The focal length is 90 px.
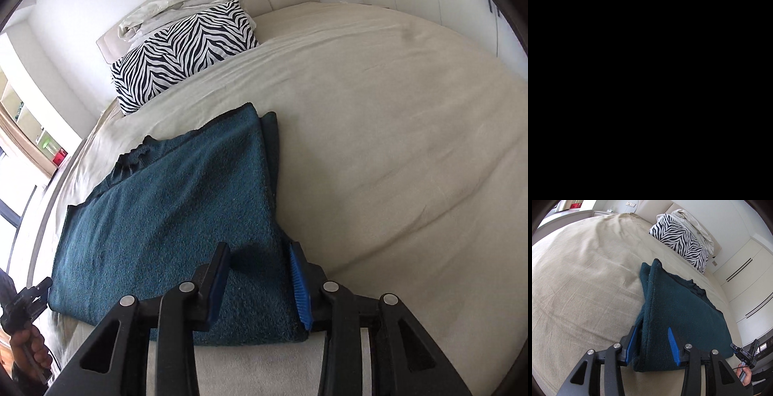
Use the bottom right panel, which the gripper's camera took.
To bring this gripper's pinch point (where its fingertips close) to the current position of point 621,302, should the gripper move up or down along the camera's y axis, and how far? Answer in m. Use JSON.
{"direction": "up", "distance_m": 0.038}

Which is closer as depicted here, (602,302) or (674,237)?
(602,302)

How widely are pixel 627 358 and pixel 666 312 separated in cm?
10.5

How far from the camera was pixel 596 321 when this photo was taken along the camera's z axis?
4.02 inches

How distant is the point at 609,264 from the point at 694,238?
790mm

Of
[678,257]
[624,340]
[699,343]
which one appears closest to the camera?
[624,340]

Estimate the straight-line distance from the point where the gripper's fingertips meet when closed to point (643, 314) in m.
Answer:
0.02

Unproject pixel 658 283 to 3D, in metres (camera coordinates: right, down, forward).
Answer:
(0.012, -0.042, 0.182)

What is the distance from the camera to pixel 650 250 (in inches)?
12.48

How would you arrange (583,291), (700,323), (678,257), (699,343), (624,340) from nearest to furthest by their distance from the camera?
(624,340)
(583,291)
(699,343)
(700,323)
(678,257)

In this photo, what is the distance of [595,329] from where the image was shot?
9.7cm

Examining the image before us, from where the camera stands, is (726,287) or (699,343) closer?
(699,343)

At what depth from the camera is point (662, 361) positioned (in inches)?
4.33

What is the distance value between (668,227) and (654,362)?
766 mm

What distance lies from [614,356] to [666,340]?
0.09 metres

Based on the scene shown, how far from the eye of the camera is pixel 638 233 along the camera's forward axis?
385mm

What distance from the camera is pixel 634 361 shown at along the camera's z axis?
0.319 ft

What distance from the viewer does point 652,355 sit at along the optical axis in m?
0.11

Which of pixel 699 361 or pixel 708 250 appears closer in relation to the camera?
pixel 699 361

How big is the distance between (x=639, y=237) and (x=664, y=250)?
147 mm

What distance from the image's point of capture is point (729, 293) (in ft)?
4.87

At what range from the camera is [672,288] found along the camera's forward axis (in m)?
0.21

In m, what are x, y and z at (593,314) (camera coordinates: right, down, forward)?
(-0.077, 0.013, 0.104)

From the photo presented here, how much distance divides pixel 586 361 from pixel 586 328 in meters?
0.05

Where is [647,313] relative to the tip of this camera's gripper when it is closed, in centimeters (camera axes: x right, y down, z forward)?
(-0.6, -2.2, 0.0)

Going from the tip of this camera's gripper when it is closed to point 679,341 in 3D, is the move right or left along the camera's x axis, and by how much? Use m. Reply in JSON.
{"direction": "right", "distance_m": 0.027}

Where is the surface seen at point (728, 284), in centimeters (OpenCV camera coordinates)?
(175.6, -47.0, 155.8)
